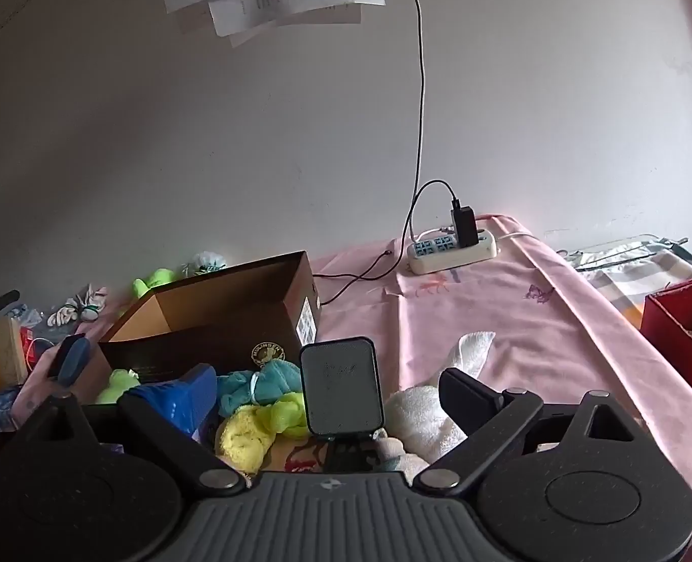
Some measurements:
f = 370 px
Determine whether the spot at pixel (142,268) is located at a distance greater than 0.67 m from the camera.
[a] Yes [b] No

[a] Yes

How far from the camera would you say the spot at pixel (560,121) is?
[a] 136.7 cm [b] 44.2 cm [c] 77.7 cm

[c] 77.7 cm

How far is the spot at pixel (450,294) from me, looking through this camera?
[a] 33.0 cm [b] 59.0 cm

[b] 59.0 cm

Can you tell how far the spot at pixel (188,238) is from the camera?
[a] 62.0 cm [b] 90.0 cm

[b] 90.0 cm

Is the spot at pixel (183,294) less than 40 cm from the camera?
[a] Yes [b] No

[b] No

